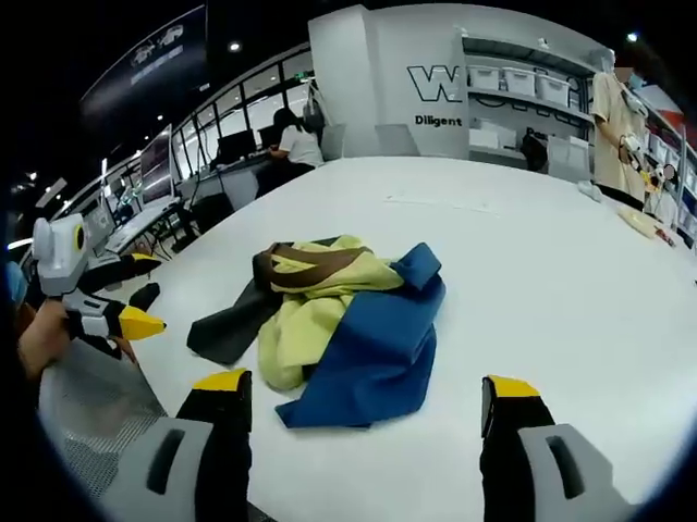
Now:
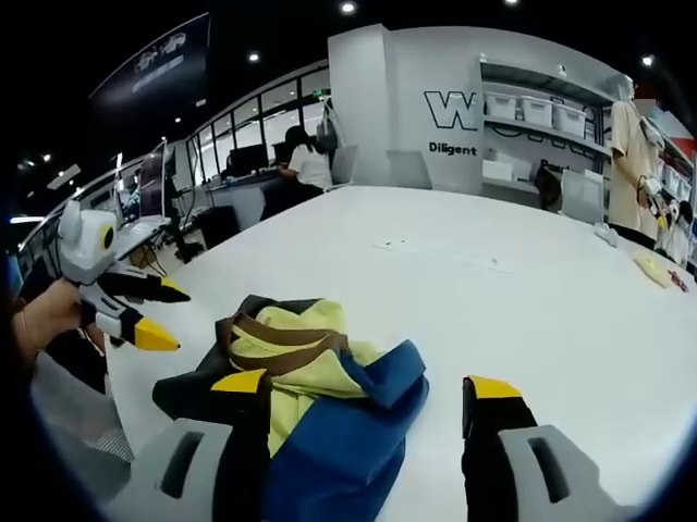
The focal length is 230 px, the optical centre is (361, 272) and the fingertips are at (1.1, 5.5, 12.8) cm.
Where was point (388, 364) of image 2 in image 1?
[414, 256]
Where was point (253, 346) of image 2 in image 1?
[293, 267]
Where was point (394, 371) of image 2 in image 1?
[419, 260]
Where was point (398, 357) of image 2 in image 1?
[419, 253]
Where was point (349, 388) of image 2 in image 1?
[386, 276]
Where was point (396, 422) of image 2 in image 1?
[427, 303]
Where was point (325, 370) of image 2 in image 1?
[364, 265]
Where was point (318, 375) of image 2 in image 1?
[358, 270]
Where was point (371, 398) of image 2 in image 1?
[406, 282]
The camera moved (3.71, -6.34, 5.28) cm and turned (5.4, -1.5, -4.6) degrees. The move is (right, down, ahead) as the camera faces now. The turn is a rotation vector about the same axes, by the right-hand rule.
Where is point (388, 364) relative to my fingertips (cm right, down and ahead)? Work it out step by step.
In image 1: (414, 256)
Lens distortion: too large to triangulate
Estimated depth: about 16.9 cm
Right of the camera: about 2.1 cm
Down from the camera: about 7.2 cm
From the fingertips = (right, down, depth) - fingertips = (2.1, 7.2, 16.9) - (1.1, 5.5, 12.8) = (1.0, 1.7, 4.1) cm
Is that point where the fingertips would close? no
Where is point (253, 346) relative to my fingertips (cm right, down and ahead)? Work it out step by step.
In image 1: (293, 267)
Lens distortion: too large to triangulate
Estimated depth: about 20.1 cm
Right of the camera: about -10.7 cm
Down from the camera: about 7.3 cm
From the fingertips = (right, down, depth) - fingertips = (-10.7, 7.3, 20.1) - (1.1, 5.5, 12.8) = (-11.8, 1.8, 7.3) cm
Is that point where the fingertips would close? no
